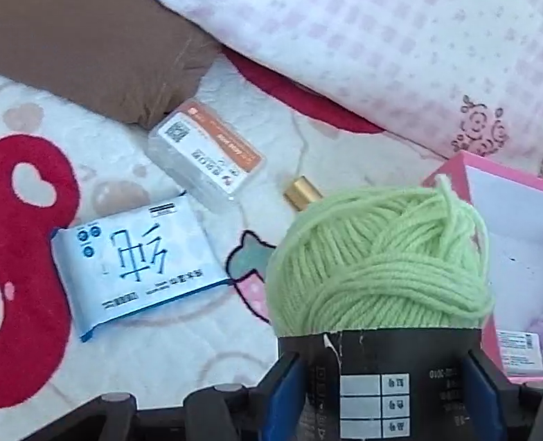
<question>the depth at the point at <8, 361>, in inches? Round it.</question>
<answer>~12 inches.</answer>
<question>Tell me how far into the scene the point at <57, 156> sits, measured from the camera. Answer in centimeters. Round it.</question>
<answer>~40 centimeters.</answer>
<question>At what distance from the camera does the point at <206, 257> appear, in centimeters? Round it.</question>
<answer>~40 centimeters.</answer>
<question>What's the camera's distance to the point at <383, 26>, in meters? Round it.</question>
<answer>~0.46 meters.</answer>
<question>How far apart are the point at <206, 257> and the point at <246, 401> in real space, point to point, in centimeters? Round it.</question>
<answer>~30 centimeters.</answer>
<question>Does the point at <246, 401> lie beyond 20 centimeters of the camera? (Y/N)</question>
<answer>N.</answer>
